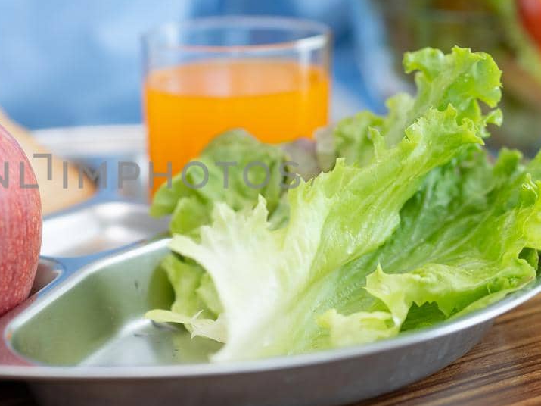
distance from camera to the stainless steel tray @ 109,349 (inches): 18.5
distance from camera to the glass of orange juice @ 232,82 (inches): 22.5
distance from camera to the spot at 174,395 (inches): 16.5
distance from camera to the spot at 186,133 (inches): 22.7
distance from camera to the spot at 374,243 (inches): 18.5
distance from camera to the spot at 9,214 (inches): 17.8
